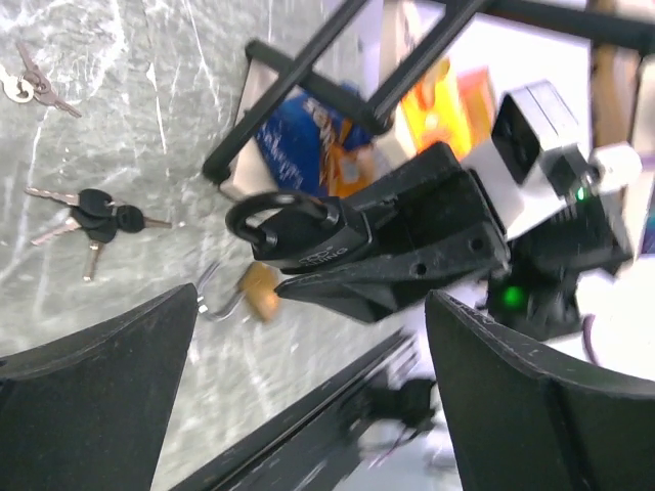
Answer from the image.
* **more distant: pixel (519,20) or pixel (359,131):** Pixel (359,131).
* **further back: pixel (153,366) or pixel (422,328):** Pixel (422,328).
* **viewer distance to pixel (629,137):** 0.350 meters.
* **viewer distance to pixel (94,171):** 0.357 meters.
